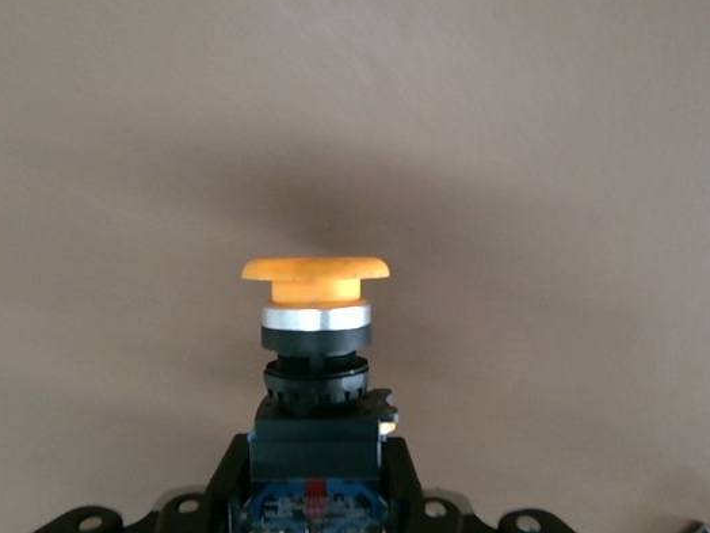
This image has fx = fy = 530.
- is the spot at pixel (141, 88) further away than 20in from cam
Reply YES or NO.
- NO
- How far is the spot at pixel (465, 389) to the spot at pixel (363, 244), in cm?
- approximately 9.8cm
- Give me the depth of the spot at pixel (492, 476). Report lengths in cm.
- approximately 29.8cm
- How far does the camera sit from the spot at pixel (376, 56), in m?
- approximately 0.235m
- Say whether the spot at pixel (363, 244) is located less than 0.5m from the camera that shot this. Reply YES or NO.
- YES
